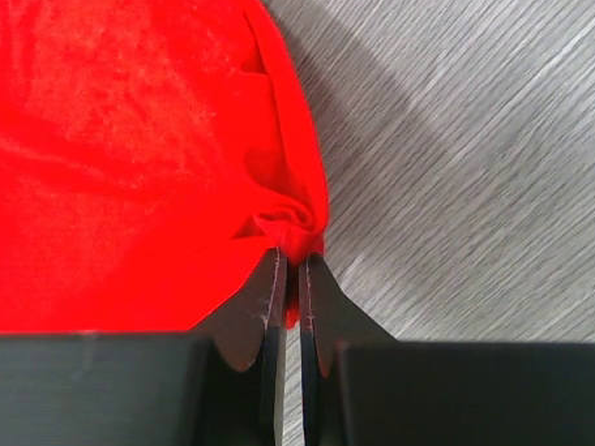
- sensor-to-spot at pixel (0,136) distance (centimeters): 32.4
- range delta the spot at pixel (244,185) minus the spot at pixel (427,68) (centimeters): 4.1
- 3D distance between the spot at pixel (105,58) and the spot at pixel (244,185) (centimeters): 11.8
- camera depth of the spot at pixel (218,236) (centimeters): 25.2
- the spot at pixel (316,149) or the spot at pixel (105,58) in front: spot at pixel (316,149)
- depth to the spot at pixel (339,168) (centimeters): 22.7
